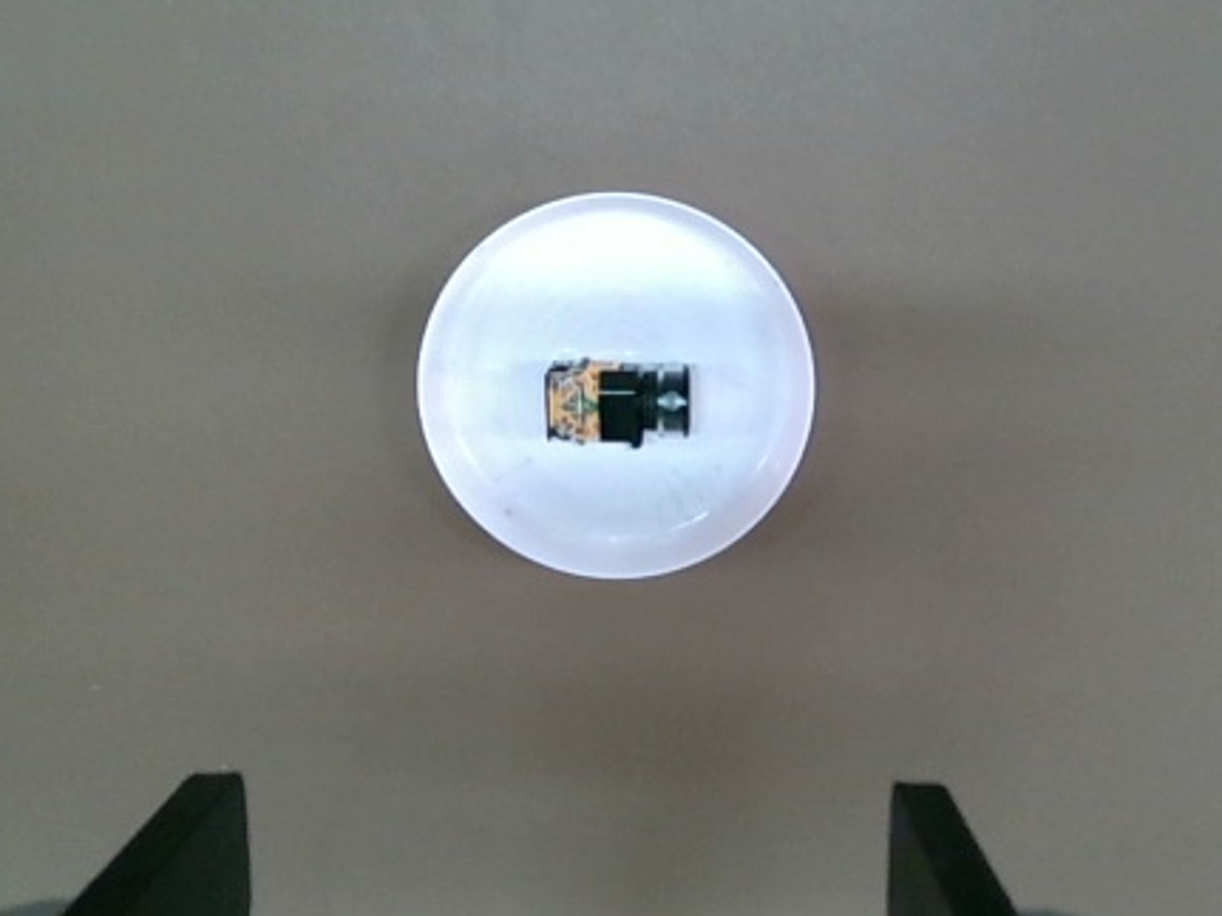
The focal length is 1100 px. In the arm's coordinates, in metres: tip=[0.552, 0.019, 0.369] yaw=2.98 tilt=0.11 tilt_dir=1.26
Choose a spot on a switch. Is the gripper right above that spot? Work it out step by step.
Switch: pixel (613, 406)
Spot straight below the gripper: (631, 370)
Offset right in the image ≈ -0.009 m
Offset up in the image ≈ -0.016 m
Image right, in the arm's axes = (cos(yaw), sin(yaw)) = (cos(2.98), sin(2.98)) = (-0.987, 0.161)
Image up, in the arm's axes = (-sin(yaw), cos(yaw)) = (-0.161, -0.987)
Move = offset right · image right + offset up · image up = -0.009 · (-0.987, 0.161) + (-0.016) · (-0.161, -0.987) = (0.011, 0.014) m
Goal = tip + move = (0.552, 0.019) + (0.011, 0.014) = (0.563, 0.033) m
Distance to move = √(0.011² + 0.014²) = 0.018 m
Lined up (within 0.02 m)? 0.018 < 0.02, so yes
